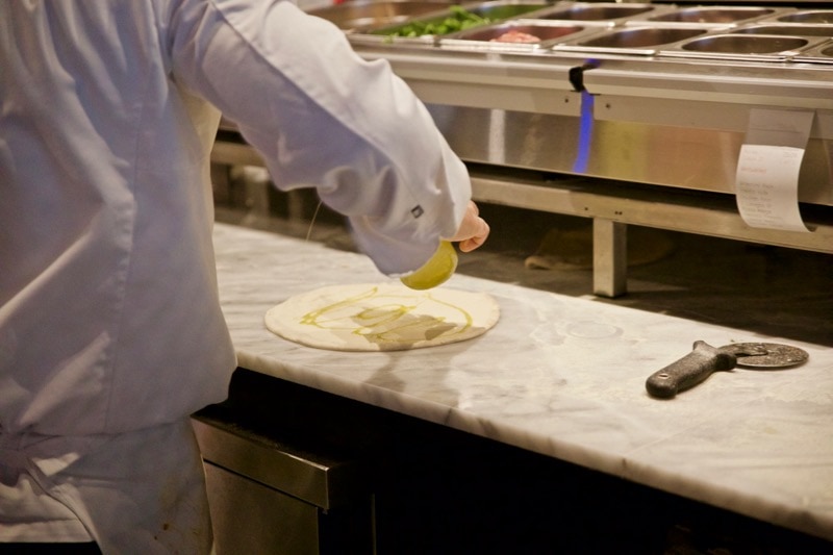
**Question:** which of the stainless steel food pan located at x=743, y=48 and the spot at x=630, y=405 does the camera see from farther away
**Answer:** The stainless steel food pan located at x=743, y=48 is the farther one.

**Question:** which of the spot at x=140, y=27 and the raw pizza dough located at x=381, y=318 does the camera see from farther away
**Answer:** The raw pizza dough located at x=381, y=318 is the farther one.

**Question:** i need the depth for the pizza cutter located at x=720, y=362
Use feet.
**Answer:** Maybe 6.3 ft.

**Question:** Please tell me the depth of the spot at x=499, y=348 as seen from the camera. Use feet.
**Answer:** Close to 6.6 ft.

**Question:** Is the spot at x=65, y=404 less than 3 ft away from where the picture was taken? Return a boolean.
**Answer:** False

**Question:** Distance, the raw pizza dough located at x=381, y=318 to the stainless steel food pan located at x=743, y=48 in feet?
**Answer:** My estimate is 2.1 ft.

